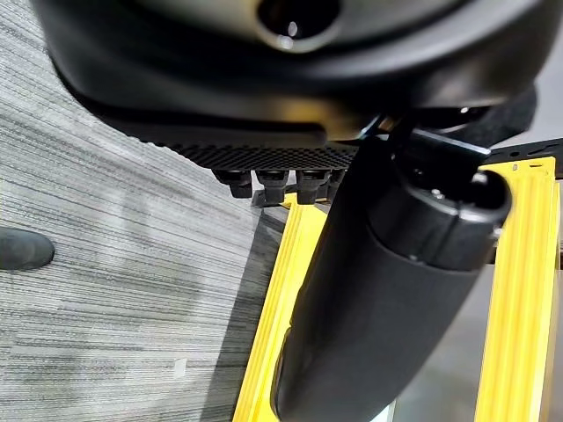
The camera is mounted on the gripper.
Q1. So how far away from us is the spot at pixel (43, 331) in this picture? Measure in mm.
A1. It's roughly 445 mm from the lens.

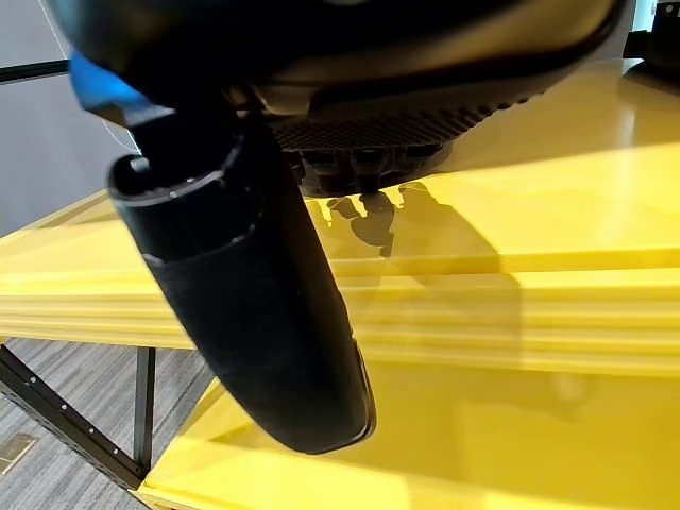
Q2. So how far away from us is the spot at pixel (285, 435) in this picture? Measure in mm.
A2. It's roughly 77 mm from the lens.

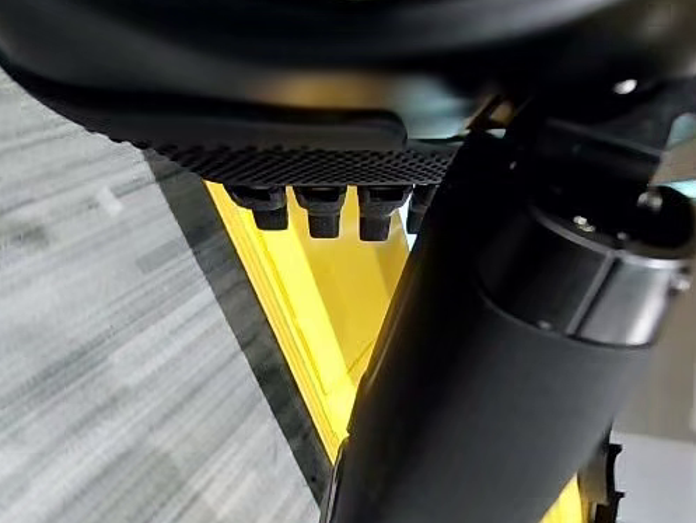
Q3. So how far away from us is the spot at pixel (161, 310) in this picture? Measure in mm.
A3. It's roughly 703 mm from the lens.

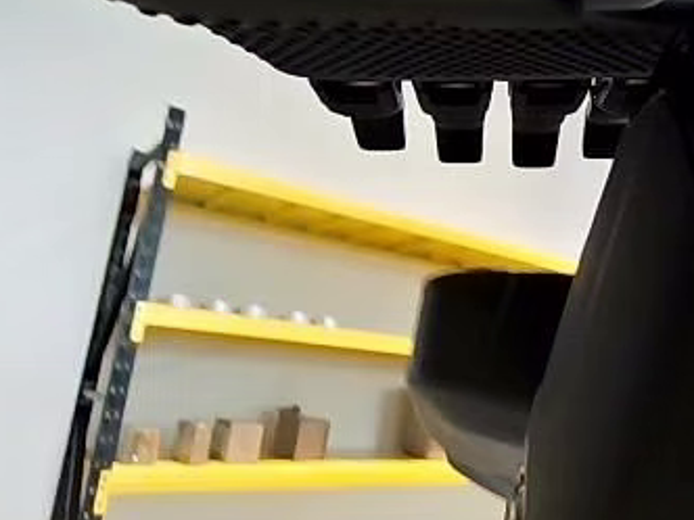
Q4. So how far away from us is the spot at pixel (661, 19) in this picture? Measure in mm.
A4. It's roughly 58 mm from the lens.

